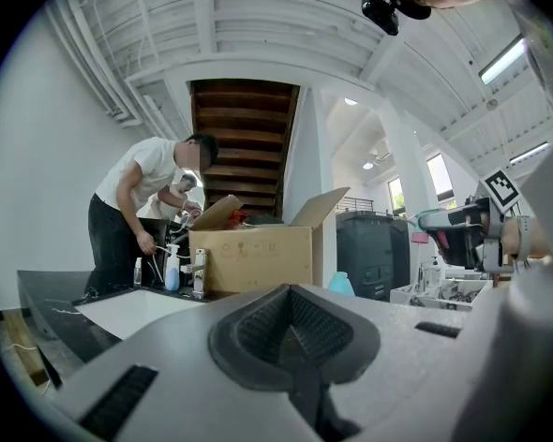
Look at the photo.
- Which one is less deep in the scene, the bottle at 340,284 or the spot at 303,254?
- Should be the bottle at 340,284.
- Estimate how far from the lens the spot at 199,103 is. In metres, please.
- It's about 1.336 metres away.
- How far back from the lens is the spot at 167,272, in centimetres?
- Roughly 43.9 centimetres from the viewpoint.
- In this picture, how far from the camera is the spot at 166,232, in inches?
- Estimated at 29.2 inches.
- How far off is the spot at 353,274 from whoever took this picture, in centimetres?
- Roughly 89.2 centimetres.
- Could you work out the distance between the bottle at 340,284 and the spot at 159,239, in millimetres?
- Best guess: 950 millimetres.
